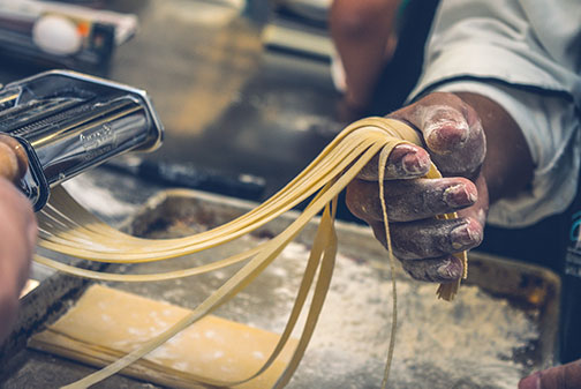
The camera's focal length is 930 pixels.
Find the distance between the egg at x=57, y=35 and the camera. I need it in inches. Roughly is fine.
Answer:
39 in
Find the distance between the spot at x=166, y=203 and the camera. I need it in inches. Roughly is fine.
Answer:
29 in
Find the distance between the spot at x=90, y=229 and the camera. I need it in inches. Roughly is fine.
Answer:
23 in
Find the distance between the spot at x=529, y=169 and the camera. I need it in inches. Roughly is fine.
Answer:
28 in
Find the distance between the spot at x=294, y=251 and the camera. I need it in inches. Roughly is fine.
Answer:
29 in
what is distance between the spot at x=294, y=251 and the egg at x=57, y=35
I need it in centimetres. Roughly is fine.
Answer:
41 cm
